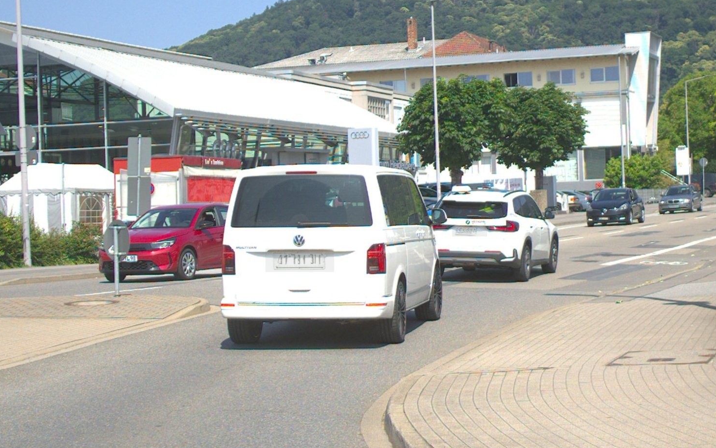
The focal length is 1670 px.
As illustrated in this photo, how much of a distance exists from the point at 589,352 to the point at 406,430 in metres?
5.77

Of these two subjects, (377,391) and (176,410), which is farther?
(377,391)

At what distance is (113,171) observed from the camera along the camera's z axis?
187ft

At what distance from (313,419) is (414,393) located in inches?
66.0

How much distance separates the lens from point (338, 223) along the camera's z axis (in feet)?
56.1

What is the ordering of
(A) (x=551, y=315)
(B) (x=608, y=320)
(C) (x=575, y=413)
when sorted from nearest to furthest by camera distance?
(C) (x=575, y=413)
(B) (x=608, y=320)
(A) (x=551, y=315)

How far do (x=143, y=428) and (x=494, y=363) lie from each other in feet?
15.3

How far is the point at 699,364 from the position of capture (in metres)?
14.5

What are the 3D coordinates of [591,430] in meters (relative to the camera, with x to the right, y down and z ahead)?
(1.49, 1.31, 10.60)

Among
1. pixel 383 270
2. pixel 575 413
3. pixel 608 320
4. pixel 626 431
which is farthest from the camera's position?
pixel 608 320

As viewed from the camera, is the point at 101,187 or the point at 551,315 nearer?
the point at 551,315

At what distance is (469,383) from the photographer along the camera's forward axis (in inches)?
535

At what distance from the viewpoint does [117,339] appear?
19405 mm

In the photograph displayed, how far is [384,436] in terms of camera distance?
11.4m

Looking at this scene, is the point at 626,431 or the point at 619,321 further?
the point at 619,321

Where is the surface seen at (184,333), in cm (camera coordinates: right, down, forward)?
(-208, 130, 2006)

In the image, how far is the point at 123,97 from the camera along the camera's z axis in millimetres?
66098

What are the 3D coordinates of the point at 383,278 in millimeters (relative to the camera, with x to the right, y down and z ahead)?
(261, 561, 17207)

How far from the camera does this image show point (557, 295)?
2622 cm

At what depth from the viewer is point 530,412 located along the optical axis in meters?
11.7

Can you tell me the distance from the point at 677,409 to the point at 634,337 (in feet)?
21.0

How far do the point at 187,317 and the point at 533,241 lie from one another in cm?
908

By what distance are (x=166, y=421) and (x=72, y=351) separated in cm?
590
